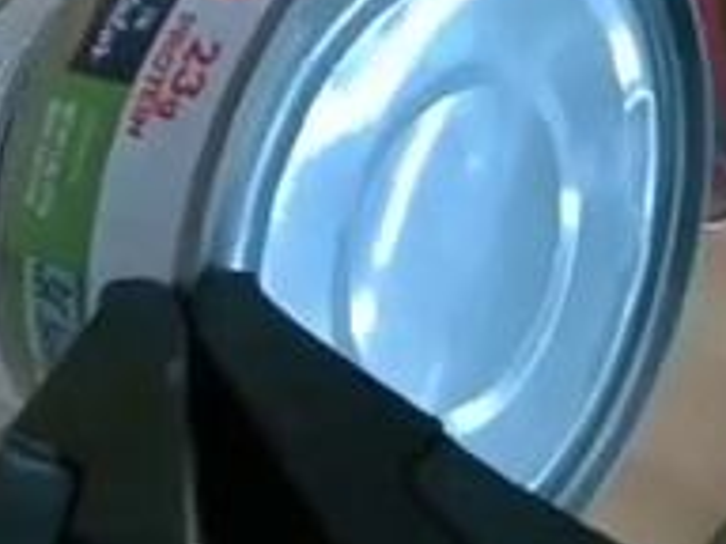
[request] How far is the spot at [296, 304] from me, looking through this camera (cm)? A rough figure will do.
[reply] Approximately 13 centimeters.
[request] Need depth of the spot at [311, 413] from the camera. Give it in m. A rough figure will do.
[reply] Approximately 0.08 meters.
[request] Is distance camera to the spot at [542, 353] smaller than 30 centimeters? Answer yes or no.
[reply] Yes.
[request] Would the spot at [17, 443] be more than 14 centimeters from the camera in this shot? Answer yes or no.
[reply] No.
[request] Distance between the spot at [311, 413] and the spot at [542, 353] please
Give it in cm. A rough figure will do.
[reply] Approximately 8 centimeters.
